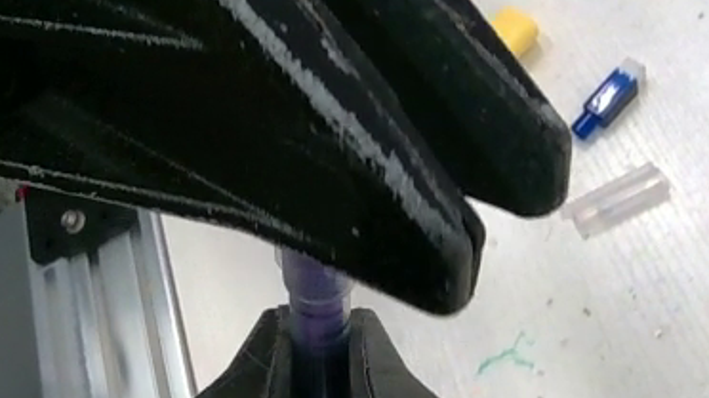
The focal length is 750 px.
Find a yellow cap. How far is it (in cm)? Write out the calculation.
Location: (523, 27)
Opposite edges: (498, 12), (533, 47)
Apparent size = sqrt((533 - 498)**2 + (47 - 12)**2) = 49 px
Actual size ~ 2.4 cm
Depth = focal length * actual size / apparent size = 750 * 2.4 / 49 = 36.7 cm
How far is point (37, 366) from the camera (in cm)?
41.5
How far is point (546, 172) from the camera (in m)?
0.082
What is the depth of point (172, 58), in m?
0.074
